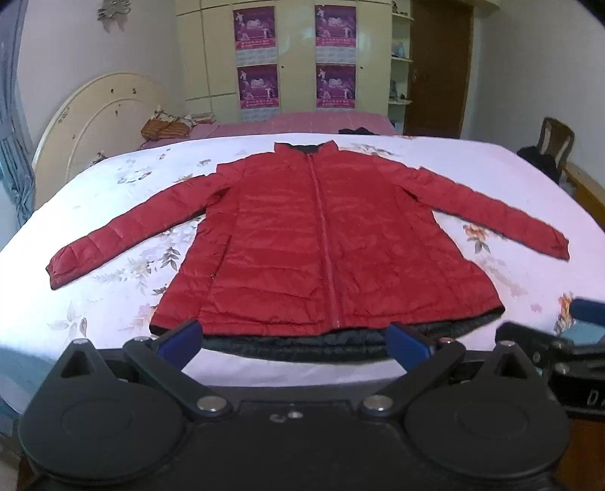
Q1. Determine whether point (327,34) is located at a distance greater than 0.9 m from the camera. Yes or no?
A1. Yes

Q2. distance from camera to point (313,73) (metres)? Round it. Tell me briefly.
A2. Somewhere near 2.2 m.

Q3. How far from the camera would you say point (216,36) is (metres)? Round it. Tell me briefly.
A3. About 1.9 m from the camera.

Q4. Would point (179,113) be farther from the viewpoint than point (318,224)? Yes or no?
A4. Yes

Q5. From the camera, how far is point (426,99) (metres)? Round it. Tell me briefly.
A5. 2.7 m.

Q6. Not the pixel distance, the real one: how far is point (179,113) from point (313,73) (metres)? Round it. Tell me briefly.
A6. 1.3 m or so.

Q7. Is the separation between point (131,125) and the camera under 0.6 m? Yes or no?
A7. No

